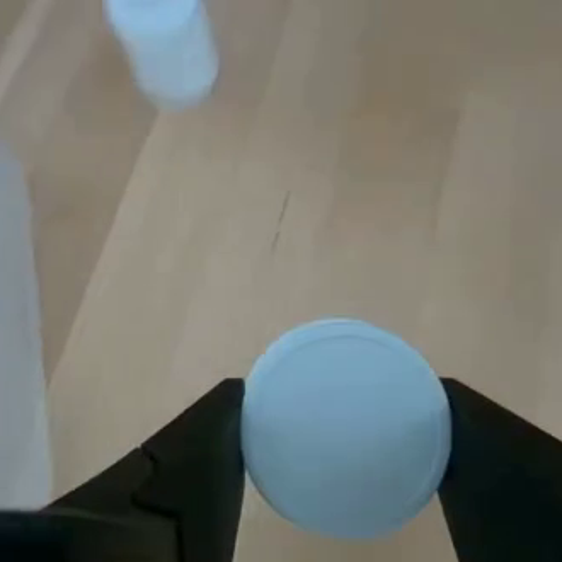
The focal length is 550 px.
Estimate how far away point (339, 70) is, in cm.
26.8
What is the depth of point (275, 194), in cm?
25.0
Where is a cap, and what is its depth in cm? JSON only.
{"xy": [346, 424], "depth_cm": 9.9}
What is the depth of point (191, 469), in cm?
6.9
